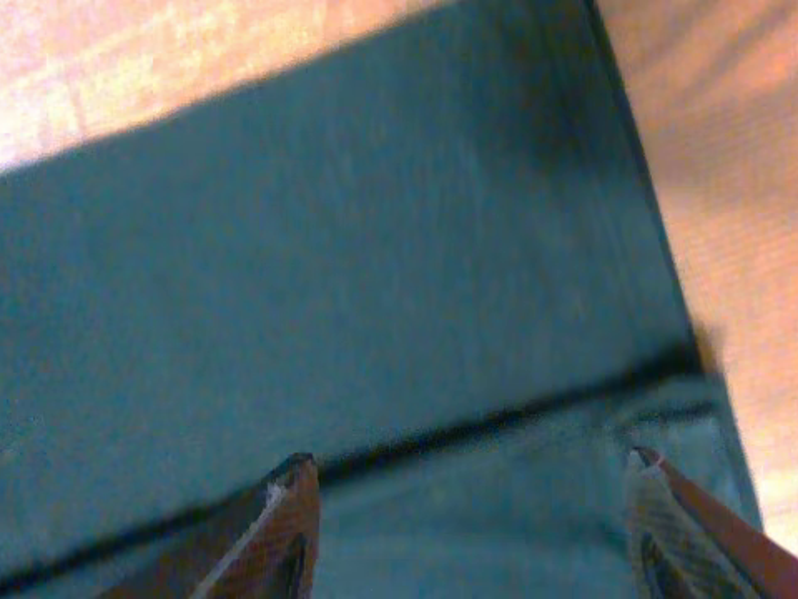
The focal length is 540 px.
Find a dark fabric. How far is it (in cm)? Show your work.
Position in the image: (341, 263)
Endpoints: (209, 102), (319, 460)
Apparent size = √((319 − 209)² + (460 − 102)²) = 375 px
Physical size ≈ 17.3 cm
Depth = focal length × physical size ÷ apparent size = 540 × 17.3 ÷ 375 = 24.9 cm
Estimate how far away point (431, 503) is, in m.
0.241
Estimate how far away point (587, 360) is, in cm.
22.6
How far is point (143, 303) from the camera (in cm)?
26.0
